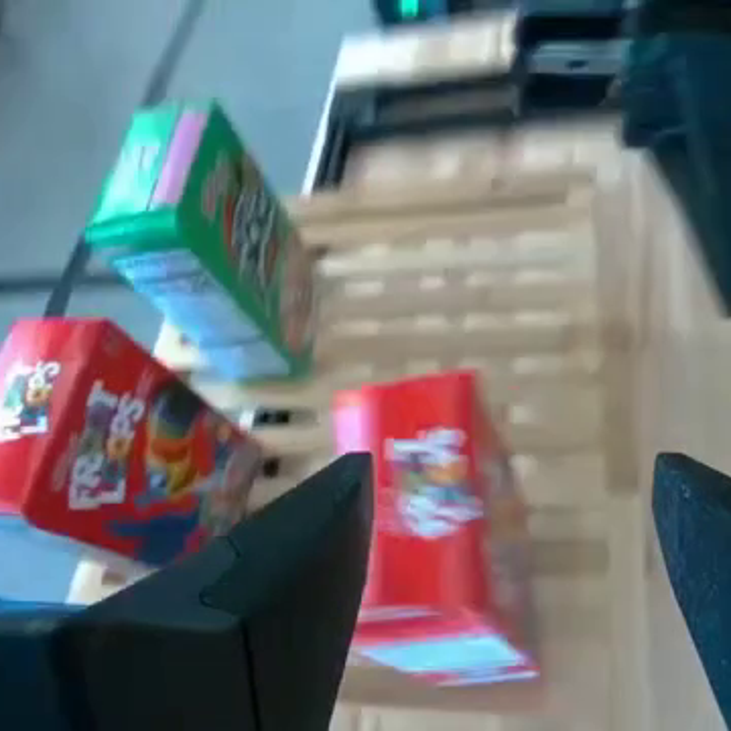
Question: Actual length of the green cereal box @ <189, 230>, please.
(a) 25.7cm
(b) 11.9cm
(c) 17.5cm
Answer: (b) 11.9cm

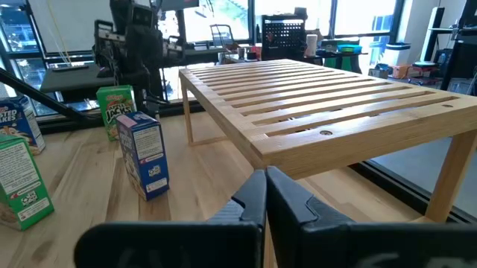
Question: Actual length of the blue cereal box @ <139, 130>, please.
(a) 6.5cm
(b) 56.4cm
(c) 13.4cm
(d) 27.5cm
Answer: (c) 13.4cm

